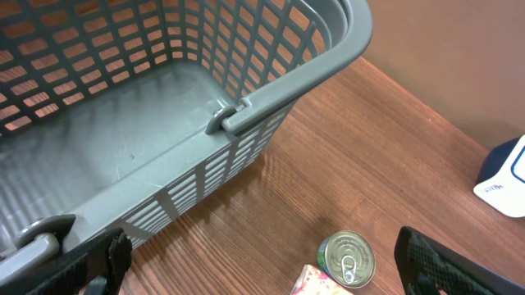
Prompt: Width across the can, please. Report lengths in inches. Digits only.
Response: 3.1

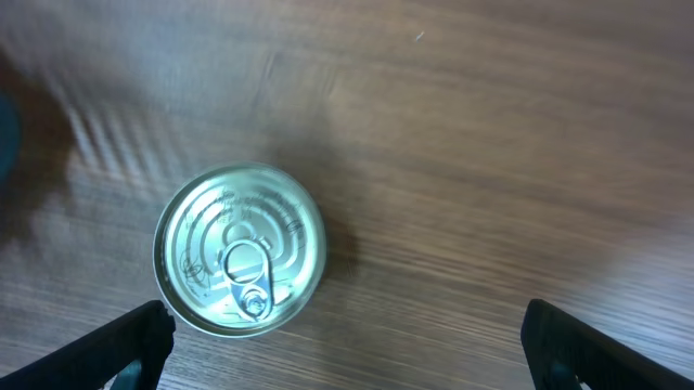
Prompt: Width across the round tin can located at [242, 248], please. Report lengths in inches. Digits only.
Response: 3.0

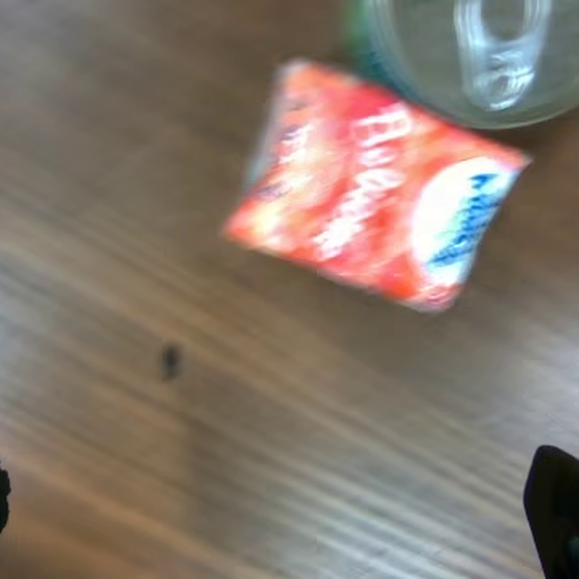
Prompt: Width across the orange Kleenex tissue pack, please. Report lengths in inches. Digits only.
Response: 2.5

